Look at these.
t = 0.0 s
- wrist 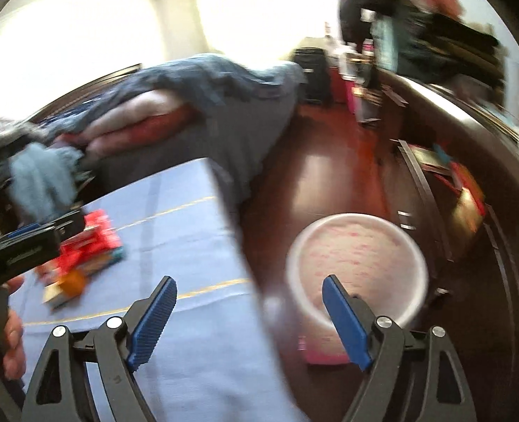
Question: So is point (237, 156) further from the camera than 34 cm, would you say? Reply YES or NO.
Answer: YES.

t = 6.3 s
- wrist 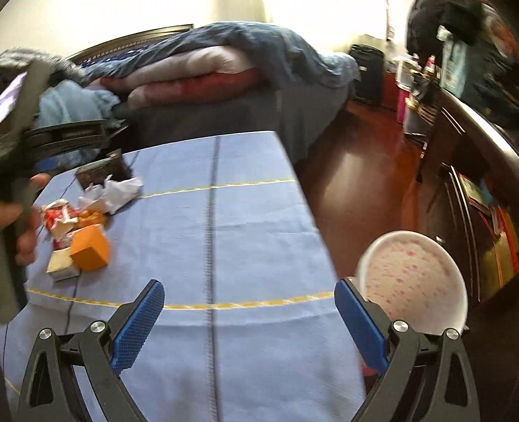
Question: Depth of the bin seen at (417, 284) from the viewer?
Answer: 33.7 cm.

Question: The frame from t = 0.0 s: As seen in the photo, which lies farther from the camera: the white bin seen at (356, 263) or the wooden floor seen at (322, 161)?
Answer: The wooden floor.

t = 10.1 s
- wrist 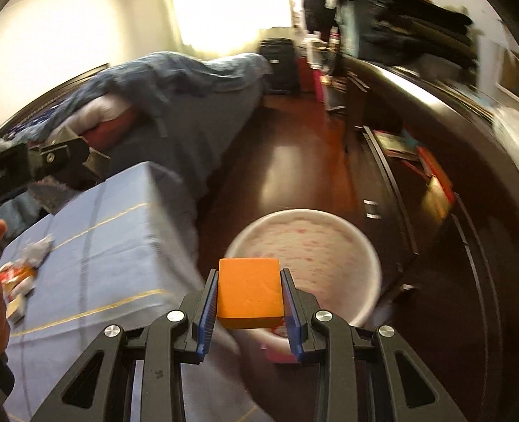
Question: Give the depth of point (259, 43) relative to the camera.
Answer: 205.3 cm.

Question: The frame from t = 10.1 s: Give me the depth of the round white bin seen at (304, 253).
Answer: 41.9 cm.

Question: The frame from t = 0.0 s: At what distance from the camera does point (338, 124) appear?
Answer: 184.1 cm.

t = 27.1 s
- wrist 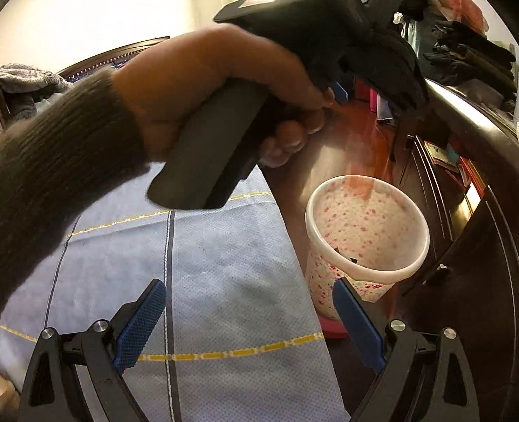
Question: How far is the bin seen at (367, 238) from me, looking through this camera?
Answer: 45.9 cm.

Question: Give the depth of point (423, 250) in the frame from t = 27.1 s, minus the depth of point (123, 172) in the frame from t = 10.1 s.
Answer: -13.8 cm.

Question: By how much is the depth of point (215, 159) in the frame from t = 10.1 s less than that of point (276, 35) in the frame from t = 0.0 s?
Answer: 117.3 cm.

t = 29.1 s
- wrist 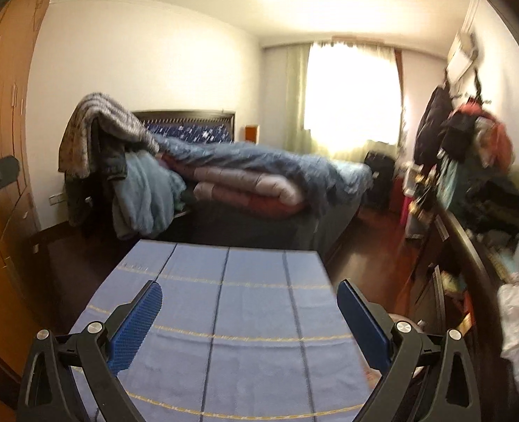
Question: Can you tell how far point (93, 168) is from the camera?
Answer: 64.6 cm.

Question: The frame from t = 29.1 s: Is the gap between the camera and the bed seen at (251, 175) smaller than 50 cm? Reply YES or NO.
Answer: NO.

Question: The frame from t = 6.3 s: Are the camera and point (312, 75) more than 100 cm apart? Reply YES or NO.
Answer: NO.

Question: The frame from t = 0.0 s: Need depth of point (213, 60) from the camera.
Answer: 59.2 cm.

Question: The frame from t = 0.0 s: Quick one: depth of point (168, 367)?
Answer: 14.2 cm.

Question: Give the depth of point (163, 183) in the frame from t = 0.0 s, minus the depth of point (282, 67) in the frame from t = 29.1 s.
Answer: -271.6 cm.

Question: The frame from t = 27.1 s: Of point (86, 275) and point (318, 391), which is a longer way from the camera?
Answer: Point (86, 275).

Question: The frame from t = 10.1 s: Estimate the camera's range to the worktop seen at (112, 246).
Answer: 23.5 cm.

